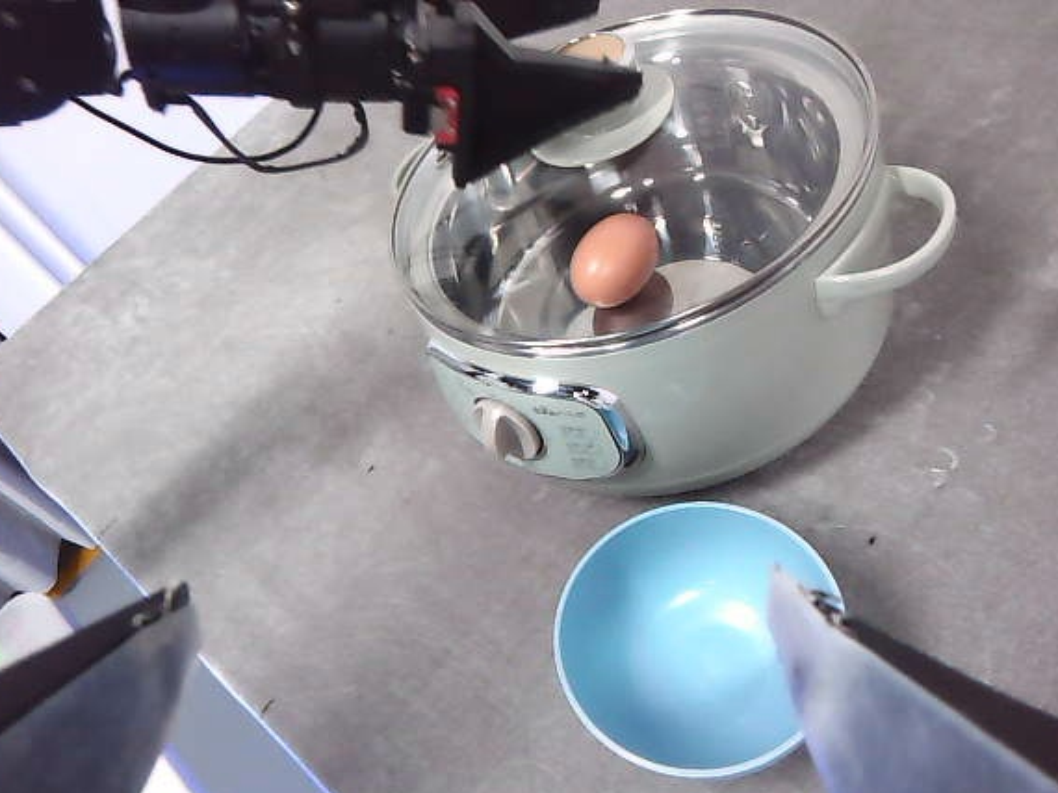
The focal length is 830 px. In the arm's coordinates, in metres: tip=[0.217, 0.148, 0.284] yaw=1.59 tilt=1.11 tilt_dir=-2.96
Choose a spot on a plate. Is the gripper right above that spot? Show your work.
Plate: pixel (674, 643)
Going straight down, the gripper lands: below the picture
Offset right in the picture: about 0.009 m
Offset up in the picture: about 0.118 m
Picture right, in the arm's axes = (cos(yaw), sin(yaw)) = (cos(1.59), sin(1.59)) = (-0.019, 1.000)
Picture up, in the arm's axes = (-sin(yaw), cos(yaw)) = (-1.000, -0.019)
Move = offset right * picture right + offset up * picture up = 0.009 * (-0.019, 1.000) + 0.118 * (-1.000, -0.019) = (-0.118, 0.007) m
New position = tip + move = (0.217, 0.148) + (-0.118, 0.007) = (0.099, 0.155) m
Length of the move = sqrt((-0.118)^2 + 0.007^2) = 0.118 m
Lined up (within 0.02 m)? 0.118 >= 0.02, so no
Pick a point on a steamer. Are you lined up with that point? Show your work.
Steamer: pixel (719, 407)
Going straight down, the gripper lands: below the picture
Offset right in the picture: about 0.050 m
Offset up in the picture: about 0.187 m
Picture right, in the arm's axes = (cos(yaw), sin(yaw)) = (cos(1.59), sin(1.59)) = (-0.019, 1.000)
Picture up, in the arm's axes = (-sin(yaw), cos(yaw)) = (-1.000, -0.019)
Move = offset right * picture right + offset up * picture up = 0.050 * (-0.019, 1.000) + 0.187 * (-1.000, -0.019) = (-0.188, 0.046) m
New position = tip + move = (0.217, 0.148) + (-0.188, 0.046) = (0.029, 0.194) m
Length of the move = sqrt((-0.188)^2 + 0.046^2) = 0.194 m
Lined up (within 0.02 m)? 0.194 >= 0.02, so no
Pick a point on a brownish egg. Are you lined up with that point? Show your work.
Brownish egg: pixel (615, 259)
Going straight down, the gripper lands: below the picture
Offset right in the picture: about 0.014 m
Offset up in the picture: about 0.303 m
Picture right, in the arm's axes = (cos(yaw), sin(yaw)) = (cos(1.59), sin(1.59)) = (-0.019, 1.000)
Picture up, in the arm's axes = (-sin(yaw), cos(yaw)) = (-1.000, -0.019)
Move = offset right * picture right + offset up * picture up = 0.014 * (-0.019, 1.000) + 0.303 * (-1.000, -0.019) = (-0.303, 0.008) m
New position = tip + move = (0.217, 0.148) + (-0.303, 0.008) = (-0.086, 0.156) m
Length of the move = sqrt((-0.303)^2 + 0.008^2) = 0.303 m
Lined up (within 0.02 m)? 0.303 >= 0.02, so no
